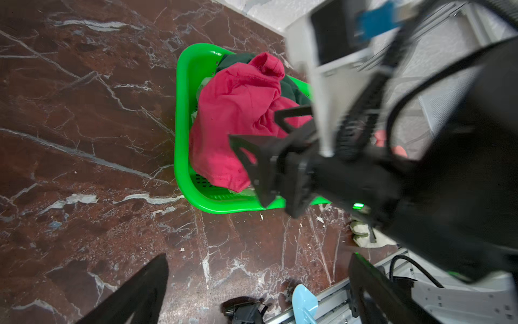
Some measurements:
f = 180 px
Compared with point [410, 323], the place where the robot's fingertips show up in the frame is higher.
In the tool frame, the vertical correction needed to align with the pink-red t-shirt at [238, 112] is 2.8 centimeters up.
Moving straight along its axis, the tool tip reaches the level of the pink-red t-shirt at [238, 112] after 20.7 centimeters.
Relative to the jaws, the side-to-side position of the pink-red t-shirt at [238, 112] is 2.6 centimeters left.
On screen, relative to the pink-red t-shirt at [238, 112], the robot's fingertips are lower.
